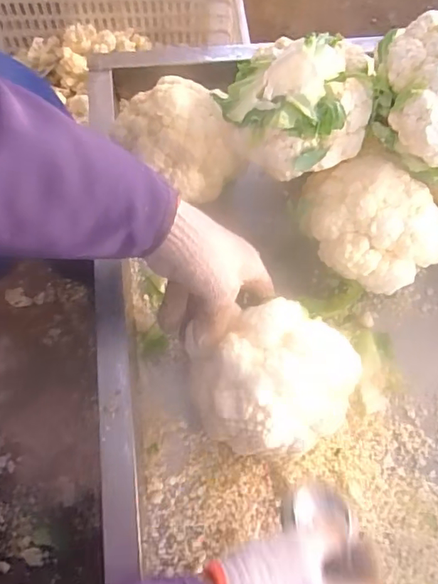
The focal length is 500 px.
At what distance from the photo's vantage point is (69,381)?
86.2cm

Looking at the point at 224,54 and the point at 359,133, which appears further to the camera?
the point at 224,54

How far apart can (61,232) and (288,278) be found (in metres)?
0.309

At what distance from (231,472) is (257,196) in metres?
0.341

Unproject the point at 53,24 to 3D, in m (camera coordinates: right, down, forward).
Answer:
(-0.311, -0.506, 0.921)

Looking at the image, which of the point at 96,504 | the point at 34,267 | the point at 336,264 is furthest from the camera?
the point at 34,267

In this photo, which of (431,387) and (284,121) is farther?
(431,387)

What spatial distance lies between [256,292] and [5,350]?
574 millimetres

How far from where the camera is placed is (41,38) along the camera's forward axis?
37.02 inches

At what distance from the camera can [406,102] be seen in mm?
452

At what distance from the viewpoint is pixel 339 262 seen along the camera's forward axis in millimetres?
508

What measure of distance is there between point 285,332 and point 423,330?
238 millimetres

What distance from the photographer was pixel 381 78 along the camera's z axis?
474 millimetres

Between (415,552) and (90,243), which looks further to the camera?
(415,552)

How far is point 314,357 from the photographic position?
16.69 inches

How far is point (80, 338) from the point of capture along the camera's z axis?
0.888 m

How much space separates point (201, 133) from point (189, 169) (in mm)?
40

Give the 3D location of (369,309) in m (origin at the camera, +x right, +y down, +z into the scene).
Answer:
(0.177, 0.019, 0.580)

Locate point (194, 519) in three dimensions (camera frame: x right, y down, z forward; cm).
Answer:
(-2.2, 21.2, 48.6)

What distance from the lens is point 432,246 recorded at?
0.504 m

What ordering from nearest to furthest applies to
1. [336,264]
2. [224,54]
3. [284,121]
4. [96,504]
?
[284,121] → [336,264] → [224,54] → [96,504]

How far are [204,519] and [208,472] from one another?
41 millimetres

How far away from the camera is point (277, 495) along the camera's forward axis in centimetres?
48.9
